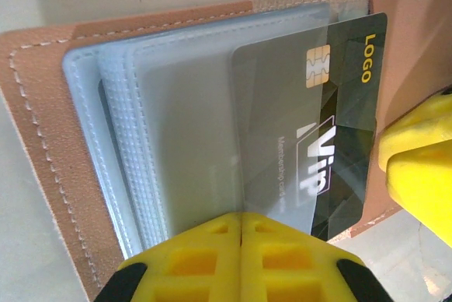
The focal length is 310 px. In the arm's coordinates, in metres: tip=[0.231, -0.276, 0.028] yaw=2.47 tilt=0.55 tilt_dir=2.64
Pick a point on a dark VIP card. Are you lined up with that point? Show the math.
Dark VIP card: pixel (306, 87)
Where the gripper would land: (225, 210)
Error right in the picture: about 0.018 m
Error up in the picture: about 0.043 m
Picture right, in the arm's axes = (cos(yaw), sin(yaw)) = (cos(2.47), sin(2.47)) = (-0.783, 0.622)
Picture up, in the arm's axes = (-sin(yaw), cos(yaw)) = (-0.622, -0.783)
Move = error right * picture right + error up * picture up = 0.018 * (-0.783, 0.622) + 0.043 * (-0.622, -0.783) = (-0.041, -0.022) m
New position = tip + move = (0.231, -0.276) + (-0.041, -0.022) = (0.190, -0.298) m
Distance to move = sqrt((-0.041)^2 + (-0.022)^2) = 0.047 m
Lined up (within 0.02 m)? 0.047 >= 0.02, so no
